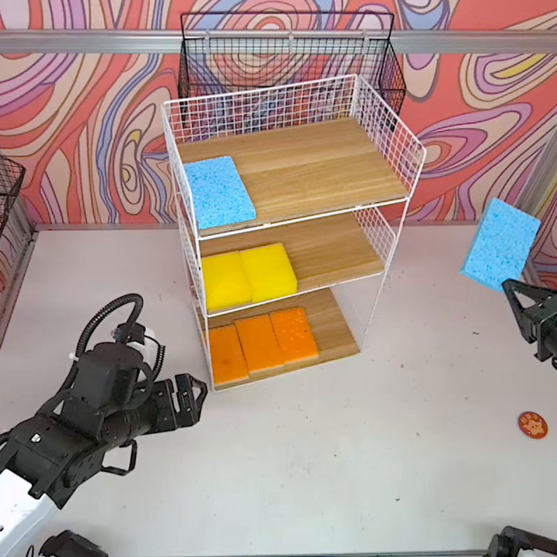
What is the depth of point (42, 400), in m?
0.56
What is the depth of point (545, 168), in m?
1.15
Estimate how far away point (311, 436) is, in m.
0.91
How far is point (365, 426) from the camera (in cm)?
92.1
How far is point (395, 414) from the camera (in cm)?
93.5
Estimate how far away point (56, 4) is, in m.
0.89
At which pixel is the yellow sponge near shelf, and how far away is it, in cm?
(226, 284), 77.9 cm
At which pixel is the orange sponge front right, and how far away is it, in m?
(293, 330), 1.010 m
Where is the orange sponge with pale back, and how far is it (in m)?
(230, 367), 0.962 m
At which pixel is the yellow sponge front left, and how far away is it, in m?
(268, 269), 0.794 m
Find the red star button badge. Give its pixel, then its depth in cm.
(529, 421), 92.4 cm
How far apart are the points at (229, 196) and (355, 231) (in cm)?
29.8
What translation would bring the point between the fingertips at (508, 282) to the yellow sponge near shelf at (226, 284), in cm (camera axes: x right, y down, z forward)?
-39.9, 0.4, 5.5
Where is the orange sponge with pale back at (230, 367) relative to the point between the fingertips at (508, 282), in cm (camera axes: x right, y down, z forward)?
-40.0, 16.2, 23.8
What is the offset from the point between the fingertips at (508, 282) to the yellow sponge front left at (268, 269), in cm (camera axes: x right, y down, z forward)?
-33.5, -1.9, 7.1
